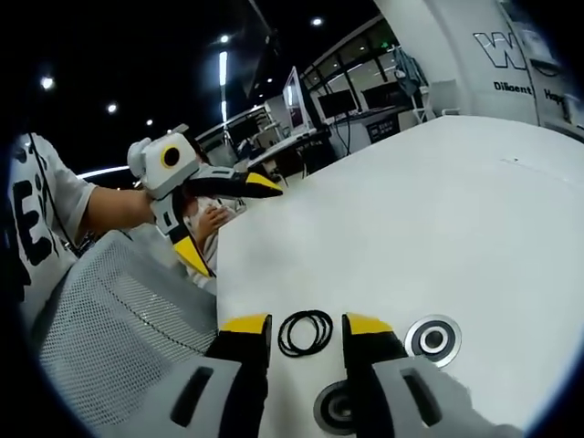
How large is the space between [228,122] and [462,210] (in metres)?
4.93

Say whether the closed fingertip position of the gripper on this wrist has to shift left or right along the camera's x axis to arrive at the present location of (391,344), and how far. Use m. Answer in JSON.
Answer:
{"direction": "right", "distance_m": 0.036}

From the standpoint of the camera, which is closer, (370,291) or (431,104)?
(370,291)

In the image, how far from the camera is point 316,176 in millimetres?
538

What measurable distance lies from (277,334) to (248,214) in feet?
1.22

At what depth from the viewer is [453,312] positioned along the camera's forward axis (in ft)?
0.35

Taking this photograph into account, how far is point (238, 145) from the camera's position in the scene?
3.31m

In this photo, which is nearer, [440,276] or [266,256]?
[440,276]

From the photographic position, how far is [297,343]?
0.15m

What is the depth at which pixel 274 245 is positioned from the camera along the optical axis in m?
0.31

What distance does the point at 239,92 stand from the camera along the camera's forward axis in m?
3.46

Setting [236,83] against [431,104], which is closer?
[431,104]

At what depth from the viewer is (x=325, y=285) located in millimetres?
198

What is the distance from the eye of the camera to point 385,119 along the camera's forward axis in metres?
1.77

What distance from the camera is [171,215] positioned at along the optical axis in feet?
0.61

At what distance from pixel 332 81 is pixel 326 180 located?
14.325ft

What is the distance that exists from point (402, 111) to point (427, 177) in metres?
2.15

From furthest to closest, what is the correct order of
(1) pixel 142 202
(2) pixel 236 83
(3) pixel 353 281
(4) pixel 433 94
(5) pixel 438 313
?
1. (2) pixel 236 83
2. (4) pixel 433 94
3. (1) pixel 142 202
4. (3) pixel 353 281
5. (5) pixel 438 313

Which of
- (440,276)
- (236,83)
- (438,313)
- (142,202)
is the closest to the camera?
(438,313)

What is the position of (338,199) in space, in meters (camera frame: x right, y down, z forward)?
(0.069, -0.047, 0.358)

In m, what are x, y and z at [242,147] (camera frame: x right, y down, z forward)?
(-1.107, -1.451, 3.317)

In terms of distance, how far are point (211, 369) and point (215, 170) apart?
0.24 m

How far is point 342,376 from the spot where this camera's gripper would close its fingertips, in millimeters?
60

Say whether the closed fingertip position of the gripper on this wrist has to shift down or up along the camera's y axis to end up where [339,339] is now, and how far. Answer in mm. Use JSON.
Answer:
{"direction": "down", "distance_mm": 34}

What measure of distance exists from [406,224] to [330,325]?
154mm

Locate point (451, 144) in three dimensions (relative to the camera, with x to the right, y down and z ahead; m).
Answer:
(0.397, -0.212, 0.365)

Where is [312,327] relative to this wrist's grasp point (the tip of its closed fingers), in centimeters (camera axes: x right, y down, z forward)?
(0.6, 3.2, 3.4)
